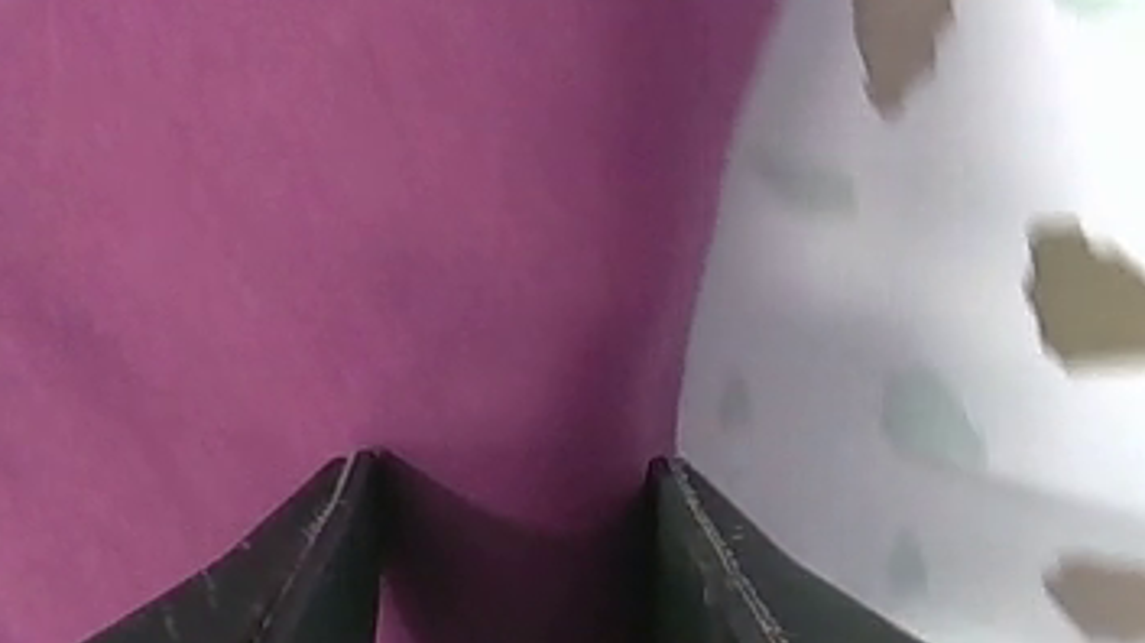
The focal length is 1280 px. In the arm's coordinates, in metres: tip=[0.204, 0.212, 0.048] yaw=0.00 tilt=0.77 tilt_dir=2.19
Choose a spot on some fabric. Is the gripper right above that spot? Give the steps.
Fabric: at (111, 37)
Going straight down, the gripper lands at: (510, 489)
Error right in the image ≈ -0.065 m
Error up in the image ≈ 0.050 m
Image right, in the arm's axes = (cos(yaw), sin(yaw)) = (cos(0.00), sin(0.00)) = (1.000, 0.000)
Image up, in the arm's axes = (-sin(yaw), cos(yaw)) = (0.000, 1.000)
Move = error right × image right + error up × image up = -0.065 × (1.000, 0.000) + 0.050 × (0.000, 1.000) = (-0.065, 0.050) m
Target = tip + move = (0.204, 0.212) + (-0.065, 0.050) = (0.139, 0.262) m
Length of the move = √((-0.065)² + 0.050²) = 0.082 m
Lined up (within 0.02 m)? 0.082 ≥ 0.02, so no
